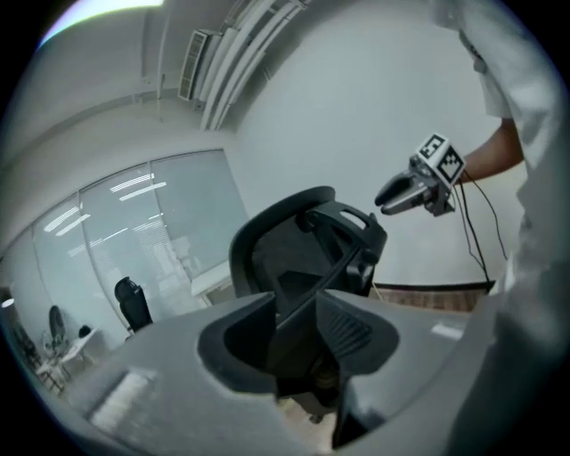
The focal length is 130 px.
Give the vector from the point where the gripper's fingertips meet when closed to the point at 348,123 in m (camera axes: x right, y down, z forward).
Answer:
(0.446, -0.858, 0.725)

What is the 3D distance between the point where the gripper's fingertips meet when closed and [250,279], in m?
0.12

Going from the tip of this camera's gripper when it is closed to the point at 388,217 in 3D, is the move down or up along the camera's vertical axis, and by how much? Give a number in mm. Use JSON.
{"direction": "up", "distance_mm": 129}

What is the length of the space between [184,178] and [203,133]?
2.570ft

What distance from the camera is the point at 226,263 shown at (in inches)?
60.06

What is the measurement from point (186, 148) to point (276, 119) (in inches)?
49.70

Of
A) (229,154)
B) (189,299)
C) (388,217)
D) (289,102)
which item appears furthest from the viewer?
(229,154)

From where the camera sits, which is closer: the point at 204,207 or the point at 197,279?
the point at 197,279

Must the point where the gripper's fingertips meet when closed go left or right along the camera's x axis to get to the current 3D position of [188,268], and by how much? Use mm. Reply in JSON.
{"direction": "left", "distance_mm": 1220}

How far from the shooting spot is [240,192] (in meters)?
1.88

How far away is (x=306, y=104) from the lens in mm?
976

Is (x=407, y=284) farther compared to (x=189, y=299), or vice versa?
(x=189, y=299)

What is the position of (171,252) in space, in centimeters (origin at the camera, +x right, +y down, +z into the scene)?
(-136.9, 29.1, 125.1)

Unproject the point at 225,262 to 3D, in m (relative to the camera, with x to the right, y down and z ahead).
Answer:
(-0.812, 0.444, 1.588)

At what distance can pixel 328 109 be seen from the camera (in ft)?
2.89

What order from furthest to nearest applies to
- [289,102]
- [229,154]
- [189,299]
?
[229,154], [189,299], [289,102]

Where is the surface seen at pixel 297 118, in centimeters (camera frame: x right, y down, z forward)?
(8.0, -106.6, 109.4)

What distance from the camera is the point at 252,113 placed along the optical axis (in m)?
1.46

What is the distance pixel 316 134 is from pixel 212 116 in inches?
62.77

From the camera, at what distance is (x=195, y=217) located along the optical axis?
4.838 feet

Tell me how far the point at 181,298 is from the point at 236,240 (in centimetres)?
180.9

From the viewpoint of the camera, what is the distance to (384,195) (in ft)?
0.91

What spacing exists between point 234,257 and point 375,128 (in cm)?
114.7

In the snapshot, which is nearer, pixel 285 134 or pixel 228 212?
pixel 285 134

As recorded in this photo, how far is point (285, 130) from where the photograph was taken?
1.25 m

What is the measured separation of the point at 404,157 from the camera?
678 mm

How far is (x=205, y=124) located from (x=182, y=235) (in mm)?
1562
